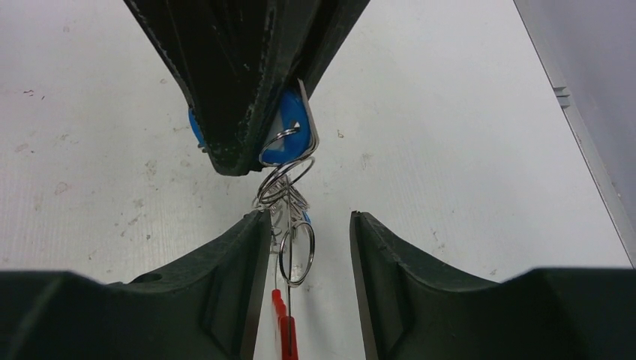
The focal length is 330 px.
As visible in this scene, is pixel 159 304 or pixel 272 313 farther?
pixel 272 313

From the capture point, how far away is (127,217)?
0.298 meters

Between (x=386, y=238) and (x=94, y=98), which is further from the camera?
(x=94, y=98)

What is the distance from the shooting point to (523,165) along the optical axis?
363mm

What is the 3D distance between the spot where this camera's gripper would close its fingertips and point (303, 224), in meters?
0.160

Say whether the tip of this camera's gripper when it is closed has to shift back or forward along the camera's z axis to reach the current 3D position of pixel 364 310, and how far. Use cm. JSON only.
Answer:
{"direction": "back", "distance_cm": 3.0}

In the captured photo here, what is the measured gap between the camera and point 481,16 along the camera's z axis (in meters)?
0.432

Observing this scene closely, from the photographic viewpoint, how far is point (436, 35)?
0.412m

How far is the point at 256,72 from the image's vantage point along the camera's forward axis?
0.074 m

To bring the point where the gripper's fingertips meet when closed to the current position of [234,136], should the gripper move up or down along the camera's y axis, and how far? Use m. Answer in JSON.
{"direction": "up", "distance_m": 0.030}

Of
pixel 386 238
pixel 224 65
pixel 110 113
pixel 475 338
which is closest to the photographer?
pixel 475 338

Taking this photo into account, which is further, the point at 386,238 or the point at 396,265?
the point at 386,238

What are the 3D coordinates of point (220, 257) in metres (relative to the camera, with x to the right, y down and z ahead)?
(-0.026, 0.021, 0.089)

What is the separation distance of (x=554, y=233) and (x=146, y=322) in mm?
404

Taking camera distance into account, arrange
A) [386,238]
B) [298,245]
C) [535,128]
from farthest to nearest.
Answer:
[535,128]
[298,245]
[386,238]

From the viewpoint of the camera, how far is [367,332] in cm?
11.1

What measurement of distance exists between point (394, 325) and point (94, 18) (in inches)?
17.74

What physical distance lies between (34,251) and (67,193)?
0.055 m

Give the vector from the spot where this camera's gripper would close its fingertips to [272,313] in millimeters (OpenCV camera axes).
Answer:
(-35, 100, 136)

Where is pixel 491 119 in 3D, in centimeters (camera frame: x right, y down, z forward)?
(20.6, -7.0, 37.9)

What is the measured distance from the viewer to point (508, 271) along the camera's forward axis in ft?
1.052

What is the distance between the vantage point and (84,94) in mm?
333

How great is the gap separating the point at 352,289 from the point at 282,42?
26.8 cm

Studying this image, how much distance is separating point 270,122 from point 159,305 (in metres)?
0.053

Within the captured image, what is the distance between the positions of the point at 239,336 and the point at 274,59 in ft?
0.252

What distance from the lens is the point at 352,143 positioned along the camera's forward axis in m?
0.348

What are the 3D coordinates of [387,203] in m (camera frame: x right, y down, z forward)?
(0.073, 0.024, 0.330)
